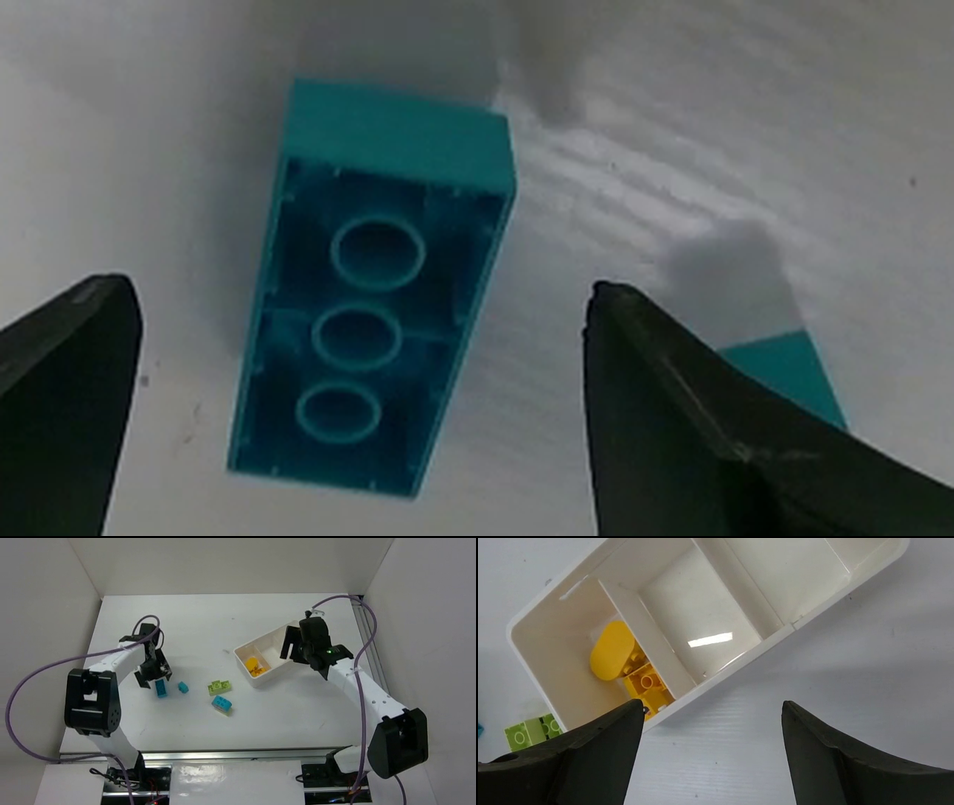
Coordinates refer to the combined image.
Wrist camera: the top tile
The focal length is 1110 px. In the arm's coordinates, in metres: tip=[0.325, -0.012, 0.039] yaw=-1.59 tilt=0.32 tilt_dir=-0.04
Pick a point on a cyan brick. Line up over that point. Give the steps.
Cyan brick: at (371, 288)
Spot straight below the gripper: (341, 282)
Error right in the image ≈ 0.005 m
Error up in the image ≈ 0.000 m
Image right, in the arm's axes = (cos(yaw), sin(yaw)) = (cos(-1.59), sin(-1.59)) = (-0.019, -1.000)
Image up, in the arm's axes = (-sin(yaw), cos(yaw)) = (1.000, -0.019)
Move = error right × image right + error up × image up = 0.005 × (-0.019, -1.000) + 0.000 × (1.000, -0.019) = (0.000, -0.005) m
New position = tip + move = (0.325, -0.012) + (0.000, -0.005) = (0.325, -0.017) m
Distance to move = √(0.000² + (-0.005)²) = 0.005 m
Already lined up (within 0.02 m)? 0.005 < 0.02, so yes
